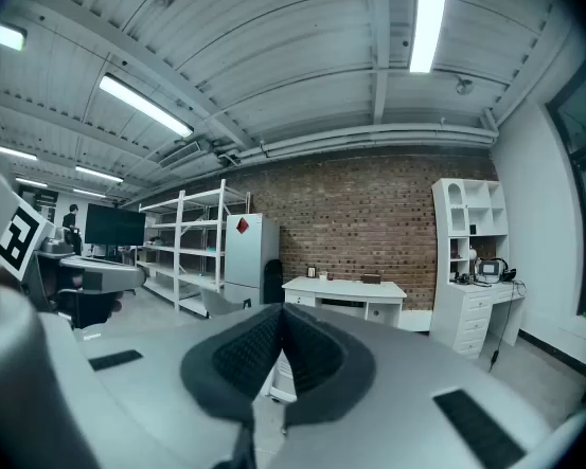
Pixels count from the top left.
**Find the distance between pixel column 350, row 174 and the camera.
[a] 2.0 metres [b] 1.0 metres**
[a]

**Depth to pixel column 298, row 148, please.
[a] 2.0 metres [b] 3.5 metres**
[a]

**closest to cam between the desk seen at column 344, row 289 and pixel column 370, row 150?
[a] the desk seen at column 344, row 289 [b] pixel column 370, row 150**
[a]

